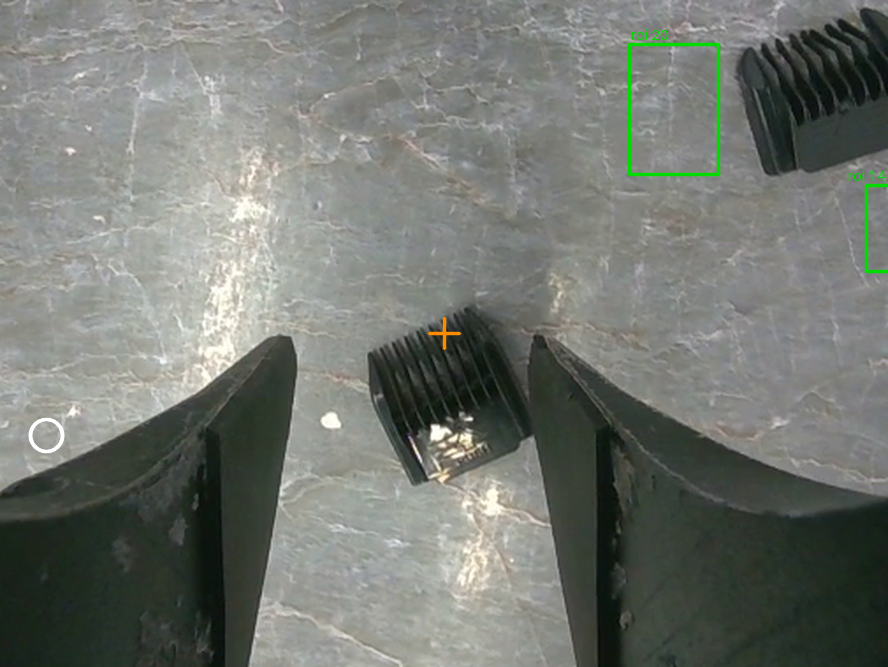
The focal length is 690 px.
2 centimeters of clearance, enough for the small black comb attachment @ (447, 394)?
no
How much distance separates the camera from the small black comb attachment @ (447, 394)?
~23.5 centimeters
